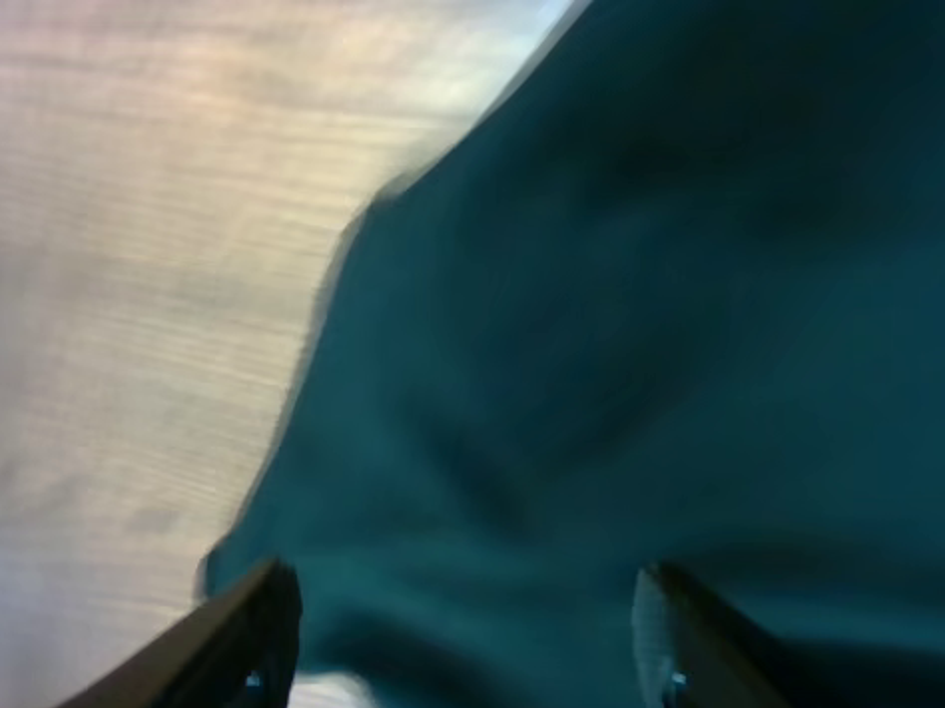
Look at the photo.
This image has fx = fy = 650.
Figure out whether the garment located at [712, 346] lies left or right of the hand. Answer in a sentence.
I'd say right.
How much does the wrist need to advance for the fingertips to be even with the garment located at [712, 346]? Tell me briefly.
Approximately 0.066 metres.
